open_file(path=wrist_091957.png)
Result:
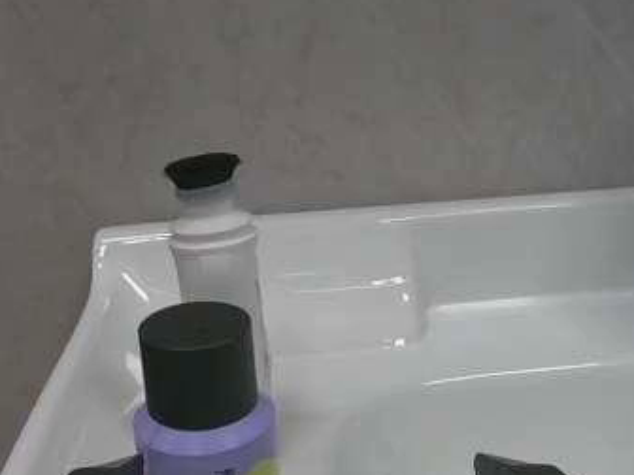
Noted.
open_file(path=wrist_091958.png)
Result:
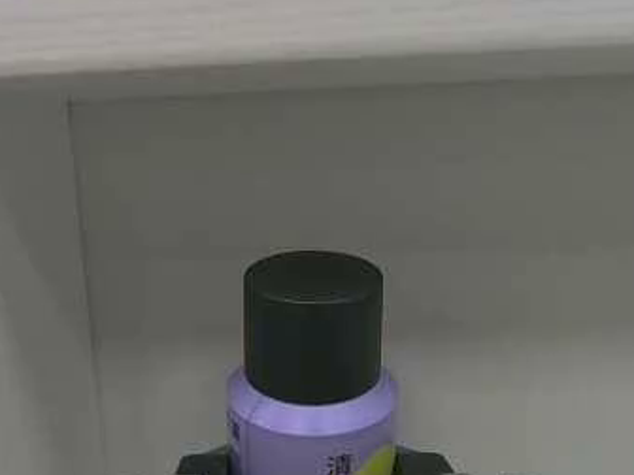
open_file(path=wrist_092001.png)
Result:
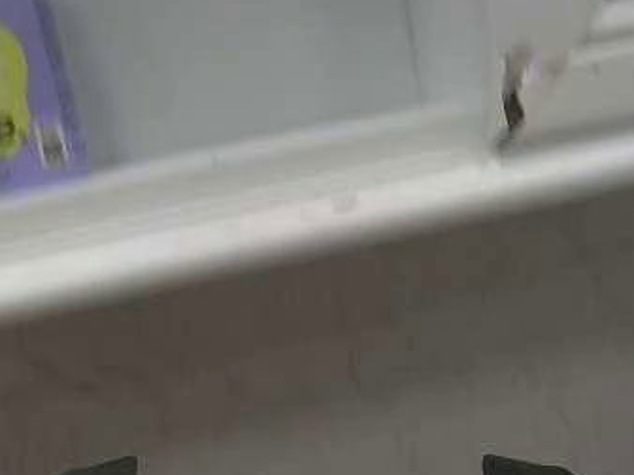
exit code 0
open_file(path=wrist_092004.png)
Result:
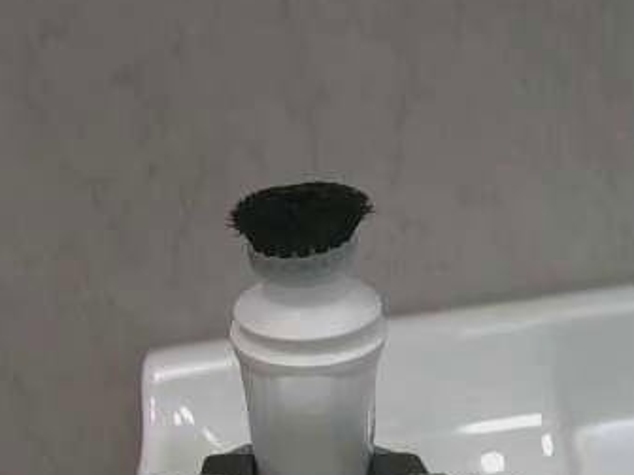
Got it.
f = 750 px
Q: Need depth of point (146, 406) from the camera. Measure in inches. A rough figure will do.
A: 15 inches
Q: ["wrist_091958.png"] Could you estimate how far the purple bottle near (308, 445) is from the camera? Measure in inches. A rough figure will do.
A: 7 inches
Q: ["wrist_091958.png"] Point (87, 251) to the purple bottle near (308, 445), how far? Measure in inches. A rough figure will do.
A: 4 inches
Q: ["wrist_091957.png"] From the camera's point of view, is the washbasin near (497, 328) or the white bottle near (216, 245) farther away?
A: the washbasin
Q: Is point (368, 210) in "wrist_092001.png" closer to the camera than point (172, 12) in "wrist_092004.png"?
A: yes
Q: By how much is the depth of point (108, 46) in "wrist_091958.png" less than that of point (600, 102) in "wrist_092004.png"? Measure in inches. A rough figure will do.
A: 9 inches
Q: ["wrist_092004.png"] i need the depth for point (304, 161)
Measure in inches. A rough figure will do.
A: 15 inches
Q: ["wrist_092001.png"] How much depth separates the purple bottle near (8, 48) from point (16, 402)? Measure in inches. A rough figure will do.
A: 4 inches
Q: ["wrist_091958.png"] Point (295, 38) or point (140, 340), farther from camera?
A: point (140, 340)
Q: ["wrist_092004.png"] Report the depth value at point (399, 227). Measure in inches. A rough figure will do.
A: 15 inches
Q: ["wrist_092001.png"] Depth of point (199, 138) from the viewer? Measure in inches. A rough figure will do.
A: 16 inches
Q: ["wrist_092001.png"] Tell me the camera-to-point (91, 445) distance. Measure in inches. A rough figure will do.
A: 16 inches
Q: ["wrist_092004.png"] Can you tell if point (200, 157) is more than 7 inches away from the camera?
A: yes
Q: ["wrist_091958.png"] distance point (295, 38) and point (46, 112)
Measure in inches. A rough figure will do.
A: 4 inches
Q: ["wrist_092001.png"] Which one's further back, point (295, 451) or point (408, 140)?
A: point (295, 451)
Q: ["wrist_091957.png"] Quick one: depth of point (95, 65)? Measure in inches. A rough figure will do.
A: 19 inches
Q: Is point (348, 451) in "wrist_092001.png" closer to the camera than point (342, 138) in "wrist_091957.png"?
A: yes
